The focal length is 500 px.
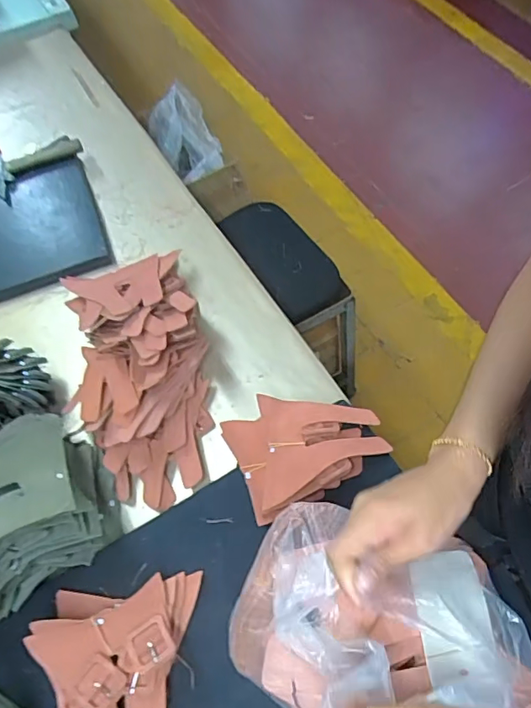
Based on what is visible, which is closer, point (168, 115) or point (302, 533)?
point (302, 533)

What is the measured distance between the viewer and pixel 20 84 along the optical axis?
3.991 feet

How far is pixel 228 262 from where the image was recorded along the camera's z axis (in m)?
0.921

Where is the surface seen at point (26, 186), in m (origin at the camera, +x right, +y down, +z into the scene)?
(-0.431, -0.300, 1.047)

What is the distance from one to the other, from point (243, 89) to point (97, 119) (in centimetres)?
129.6

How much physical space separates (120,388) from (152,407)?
0.179 feet

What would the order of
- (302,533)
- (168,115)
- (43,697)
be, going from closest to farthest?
(302,533)
(43,697)
(168,115)

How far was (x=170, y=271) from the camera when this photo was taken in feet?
2.936

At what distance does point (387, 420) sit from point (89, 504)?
3.104 ft

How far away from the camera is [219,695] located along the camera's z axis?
534 millimetres

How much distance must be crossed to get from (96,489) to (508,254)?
1574mm

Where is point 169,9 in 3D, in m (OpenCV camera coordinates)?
(-0.379, -1.443, 2.402)

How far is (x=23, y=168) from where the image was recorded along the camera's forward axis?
3.471ft

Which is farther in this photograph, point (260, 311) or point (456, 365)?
point (456, 365)

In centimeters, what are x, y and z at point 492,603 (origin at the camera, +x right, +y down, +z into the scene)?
(16.6, 18.2, 32.7)

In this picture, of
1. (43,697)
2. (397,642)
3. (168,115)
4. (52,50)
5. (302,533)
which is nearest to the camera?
(397,642)

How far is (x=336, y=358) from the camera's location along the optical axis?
1.356m

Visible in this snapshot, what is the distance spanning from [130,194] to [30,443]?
1.867ft

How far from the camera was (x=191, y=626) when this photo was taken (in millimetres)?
575

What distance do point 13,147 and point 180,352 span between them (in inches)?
26.68

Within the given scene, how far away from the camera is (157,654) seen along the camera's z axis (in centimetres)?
53.1

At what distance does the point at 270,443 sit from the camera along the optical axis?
0.654 metres

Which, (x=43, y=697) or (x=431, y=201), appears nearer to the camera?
(x=43, y=697)
